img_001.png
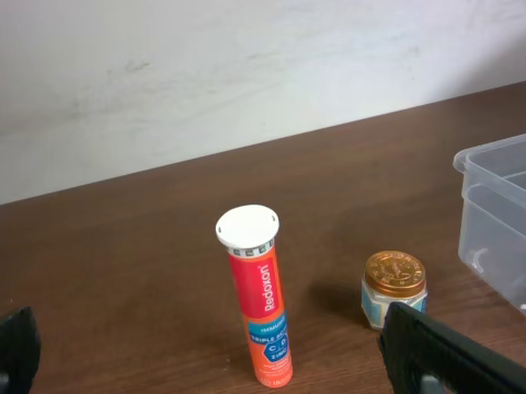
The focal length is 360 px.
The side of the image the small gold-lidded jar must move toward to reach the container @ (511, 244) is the right.
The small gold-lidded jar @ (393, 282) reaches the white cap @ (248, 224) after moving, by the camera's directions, 0.105 meters left, 0.044 meters up and 0.057 meters back.
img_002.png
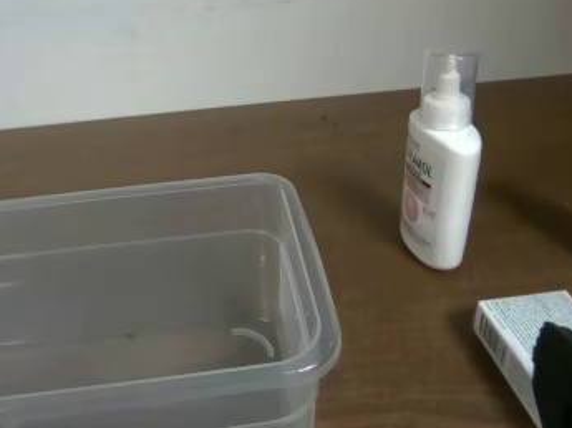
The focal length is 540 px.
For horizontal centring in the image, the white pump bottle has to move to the left.
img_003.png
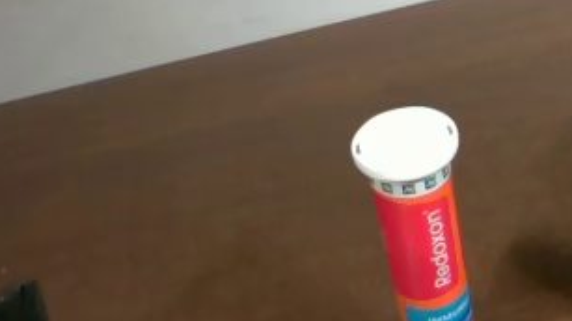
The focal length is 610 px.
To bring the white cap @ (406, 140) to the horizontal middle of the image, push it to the left.
